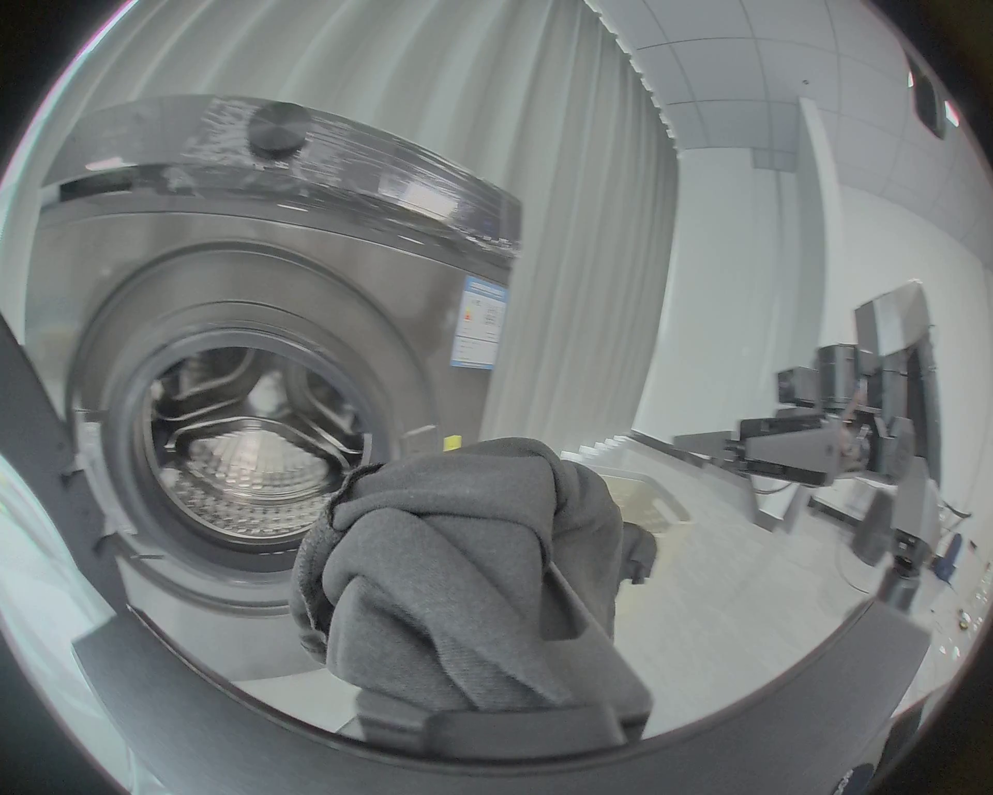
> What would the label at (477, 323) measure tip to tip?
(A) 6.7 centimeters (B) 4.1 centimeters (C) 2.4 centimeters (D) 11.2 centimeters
(D) 11.2 centimeters
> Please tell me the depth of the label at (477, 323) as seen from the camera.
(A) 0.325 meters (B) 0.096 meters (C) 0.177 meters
(A) 0.325 meters
